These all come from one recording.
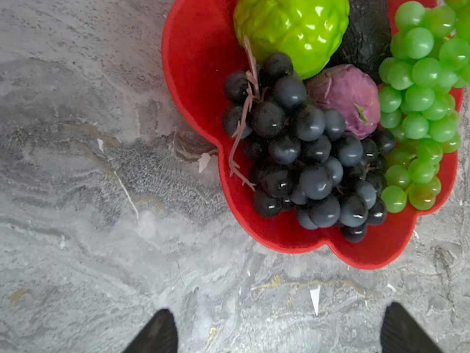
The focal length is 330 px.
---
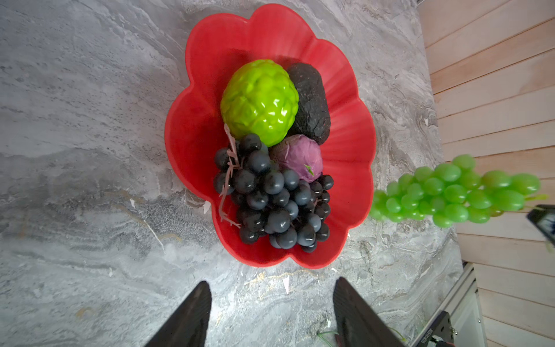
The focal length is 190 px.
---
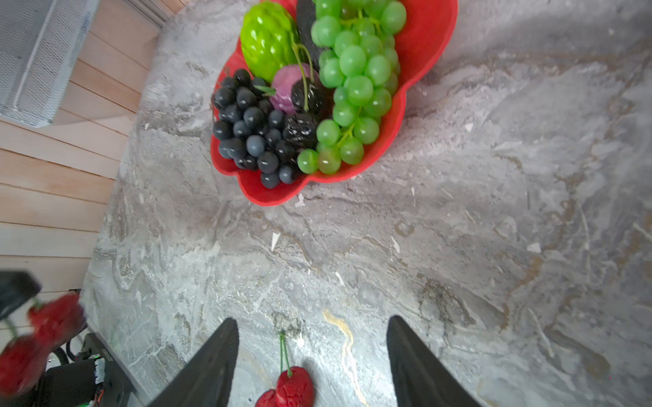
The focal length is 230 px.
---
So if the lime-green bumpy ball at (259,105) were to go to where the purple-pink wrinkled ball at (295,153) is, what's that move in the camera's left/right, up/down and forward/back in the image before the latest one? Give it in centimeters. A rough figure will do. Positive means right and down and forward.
(3, 3, 4)
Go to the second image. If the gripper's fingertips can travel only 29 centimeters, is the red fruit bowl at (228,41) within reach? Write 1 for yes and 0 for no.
1
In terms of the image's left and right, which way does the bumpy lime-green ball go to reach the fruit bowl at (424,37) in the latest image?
right
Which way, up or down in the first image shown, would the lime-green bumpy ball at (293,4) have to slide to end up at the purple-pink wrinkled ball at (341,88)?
down
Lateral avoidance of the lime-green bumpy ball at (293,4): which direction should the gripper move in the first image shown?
left
